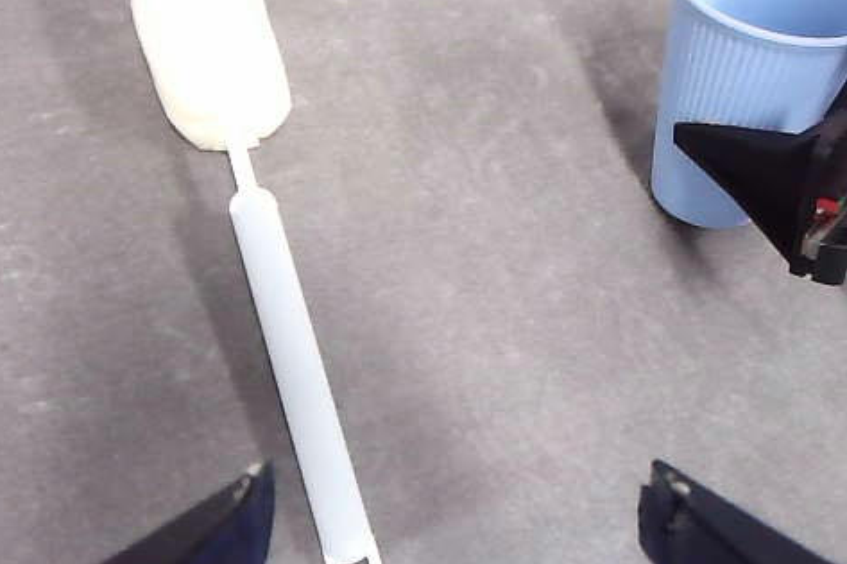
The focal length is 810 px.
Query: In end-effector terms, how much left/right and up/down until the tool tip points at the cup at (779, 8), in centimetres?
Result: Right by 14.4 cm and up by 7.8 cm.
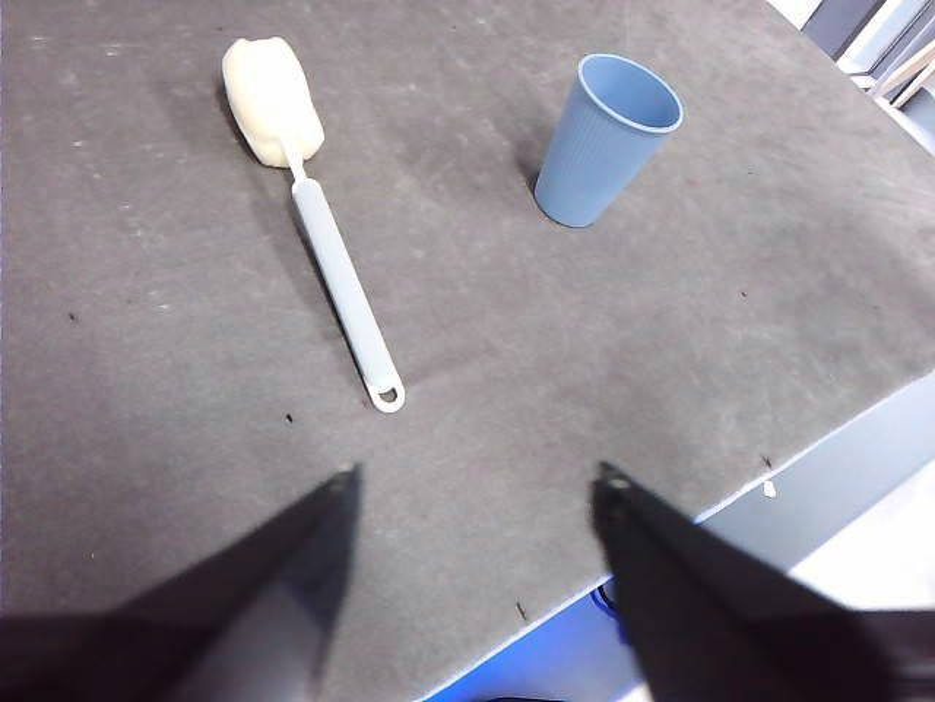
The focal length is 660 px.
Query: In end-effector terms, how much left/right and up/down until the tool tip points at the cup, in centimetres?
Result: Right by 8.8 cm and up by 4.0 cm.
